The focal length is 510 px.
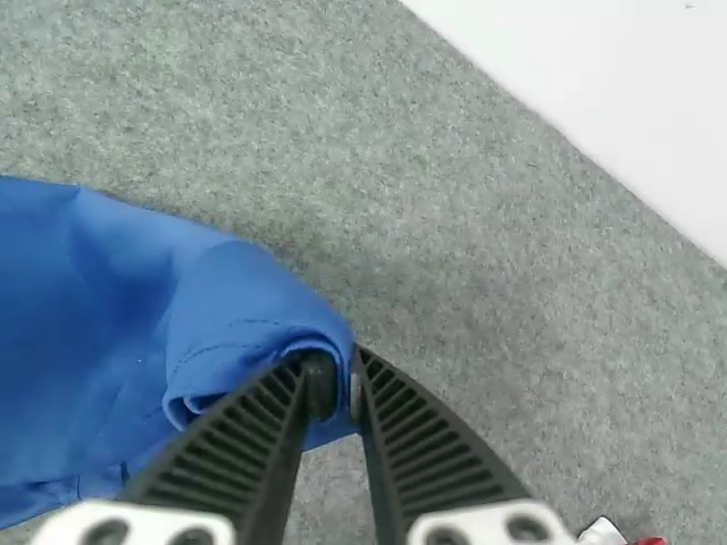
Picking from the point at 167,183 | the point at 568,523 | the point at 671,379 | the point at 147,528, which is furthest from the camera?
the point at 671,379

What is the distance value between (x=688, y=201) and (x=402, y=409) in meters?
0.396

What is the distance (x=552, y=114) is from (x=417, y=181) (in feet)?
0.422

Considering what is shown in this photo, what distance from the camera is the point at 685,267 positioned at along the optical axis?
0.432 metres

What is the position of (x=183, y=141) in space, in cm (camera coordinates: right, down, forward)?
(-11.5, -7.9, 30.9)

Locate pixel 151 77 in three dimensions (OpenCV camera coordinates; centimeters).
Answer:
(-13.4, -11.7, 30.8)

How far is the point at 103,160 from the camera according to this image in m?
0.292

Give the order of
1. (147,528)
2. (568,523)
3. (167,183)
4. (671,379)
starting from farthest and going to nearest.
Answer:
(671,379)
(568,523)
(167,183)
(147,528)

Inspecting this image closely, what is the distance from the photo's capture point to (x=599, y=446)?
14.75 inches

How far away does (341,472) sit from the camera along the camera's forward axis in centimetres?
31.0

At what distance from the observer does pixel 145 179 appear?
0.298m

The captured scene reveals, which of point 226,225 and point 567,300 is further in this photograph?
point 567,300

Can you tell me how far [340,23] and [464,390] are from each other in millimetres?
267

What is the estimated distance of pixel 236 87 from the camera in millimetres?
325

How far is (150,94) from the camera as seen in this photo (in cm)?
30.6

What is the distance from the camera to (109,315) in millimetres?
257

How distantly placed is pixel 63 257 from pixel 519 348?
287 mm

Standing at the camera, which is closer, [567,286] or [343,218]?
[343,218]

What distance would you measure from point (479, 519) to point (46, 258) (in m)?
0.251

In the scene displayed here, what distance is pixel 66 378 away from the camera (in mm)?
247

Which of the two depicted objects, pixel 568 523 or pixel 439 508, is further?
pixel 568 523

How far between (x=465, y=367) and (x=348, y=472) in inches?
4.07

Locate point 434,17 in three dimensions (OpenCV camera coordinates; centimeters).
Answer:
(4.4, -18.7, 37.6)
